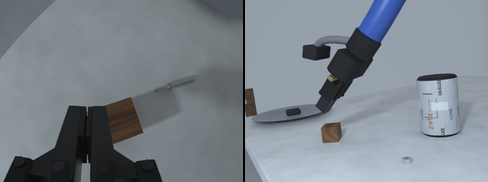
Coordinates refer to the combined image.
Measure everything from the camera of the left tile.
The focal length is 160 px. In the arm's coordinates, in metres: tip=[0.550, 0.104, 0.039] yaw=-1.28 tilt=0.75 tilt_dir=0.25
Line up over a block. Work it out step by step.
Block: pixel (123, 120)
Where the gripper would land if lowered straight down: (89, 121)
Offset right in the image ≈ 0.028 m
Offset up in the image ≈ 0.001 m
Image right, in the arm's axes = (cos(yaw), sin(yaw)) = (cos(-1.28), sin(-1.28)) = (0.287, -0.958)
Image up, in the arm's axes = (-sin(yaw), cos(yaw)) = (0.958, 0.287)
Move = offset right × image right + offset up × image up = 0.028 × (0.287, -0.958) + 0.001 × (0.958, 0.287) = (0.009, -0.027) m
New position = tip + move = (0.550, 0.104) + (0.009, -0.027) = (0.559, 0.077) m
Distance to move = √(0.009² + (-0.027)²) = 0.028 m
Already lined up (within 0.02 m)? 0.028 ≥ 0.02, so no
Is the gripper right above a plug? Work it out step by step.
Plug: pixel (176, 84)
Where the gripper would land if lowered straight down: (89, 121)
Offset right in the image ≈ 0.093 m
Offset up in the image ≈ 0.036 m
Image right, in the arm's axes = (cos(yaw), sin(yaw)) = (cos(-1.28), sin(-1.28)) = (0.287, -0.958)
Image up, in the arm's axes = (-sin(yaw), cos(yaw)) = (0.958, 0.287)
Move = offset right × image right + offset up × image up = 0.093 × (0.287, -0.958) + 0.036 × (0.958, 0.287) = (0.061, -0.079) m
New position = tip + move = (0.550, 0.104) + (0.061, -0.079) = (0.611, 0.025) m
Distance to move = √(0.061² + (-0.079)²) = 0.100 m
Lined up (within 0.02 m)? 0.100 ≥ 0.02, so no
